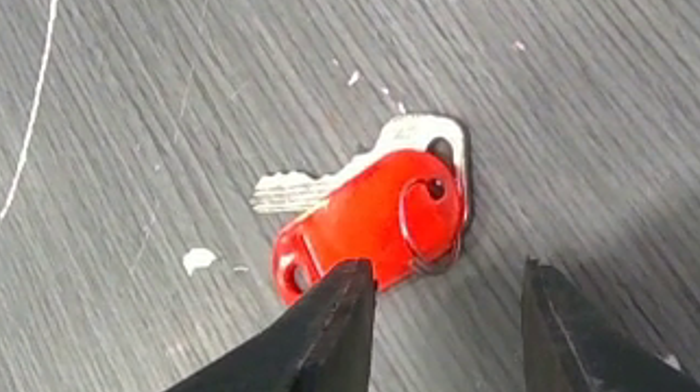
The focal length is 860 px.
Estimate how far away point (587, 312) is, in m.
0.12
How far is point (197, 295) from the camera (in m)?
0.19
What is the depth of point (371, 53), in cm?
17.2
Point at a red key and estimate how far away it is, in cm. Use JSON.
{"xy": [393, 218], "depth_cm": 15.5}
